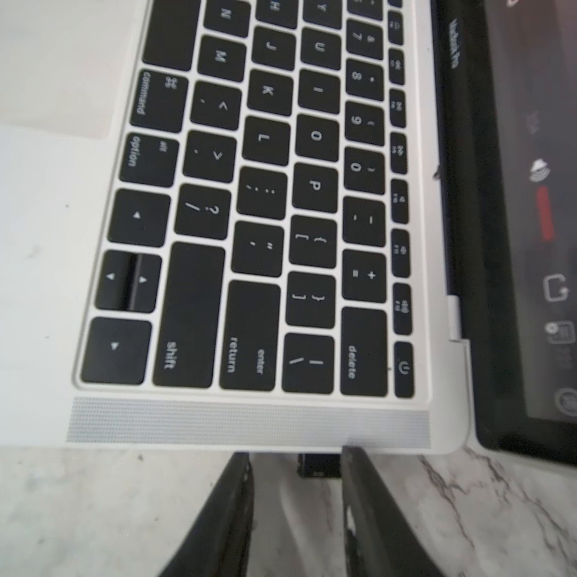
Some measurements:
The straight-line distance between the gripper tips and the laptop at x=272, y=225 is 0.07 metres.
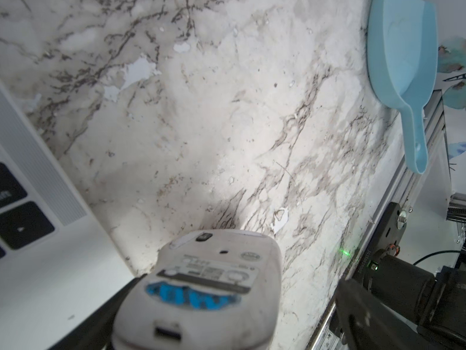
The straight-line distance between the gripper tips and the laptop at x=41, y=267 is 0.10 metres.
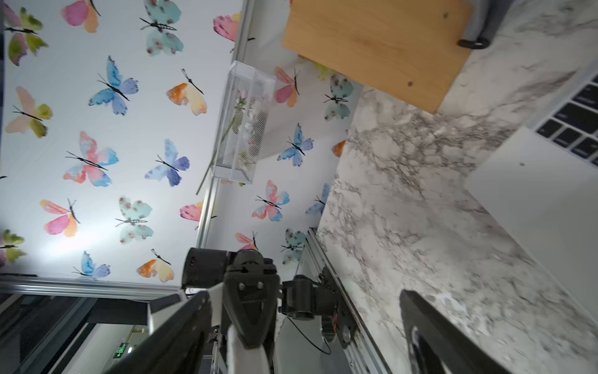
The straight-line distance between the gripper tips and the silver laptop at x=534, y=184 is 0.31 metres.
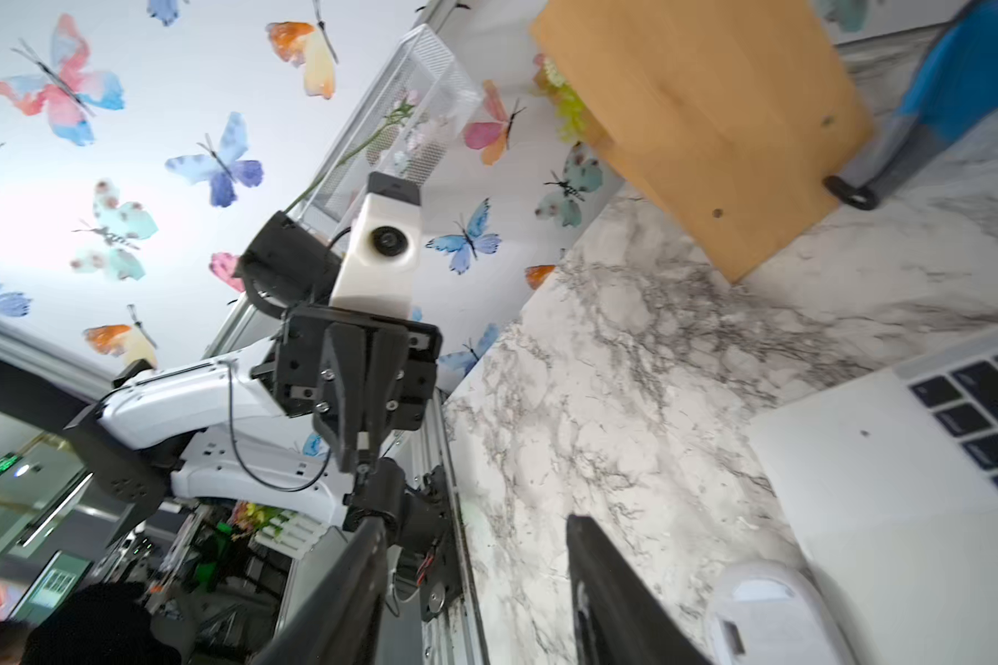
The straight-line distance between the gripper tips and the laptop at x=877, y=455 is 0.29 metres.
